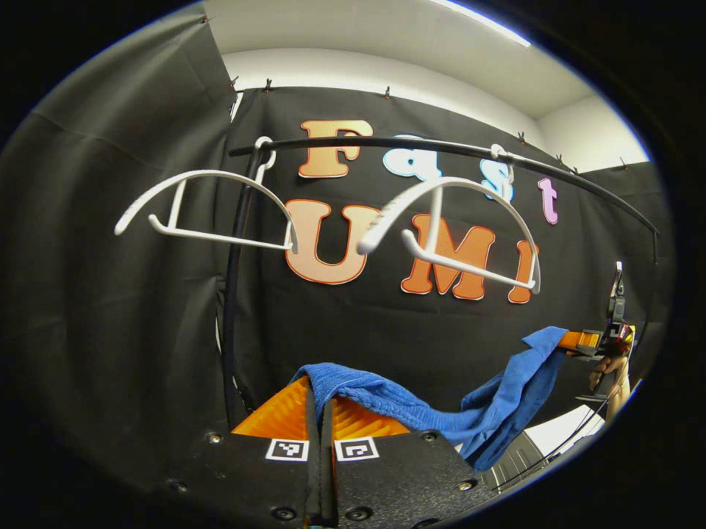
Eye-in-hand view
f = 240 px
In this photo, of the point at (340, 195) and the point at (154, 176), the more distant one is the point at (340, 195).
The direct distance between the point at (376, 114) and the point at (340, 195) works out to 0.466 meters.
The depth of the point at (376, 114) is 0.812 meters.
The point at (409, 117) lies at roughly 0.825 meters from the camera.
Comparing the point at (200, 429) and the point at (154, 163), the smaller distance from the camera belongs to the point at (154, 163).
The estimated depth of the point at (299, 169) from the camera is 0.797 meters.
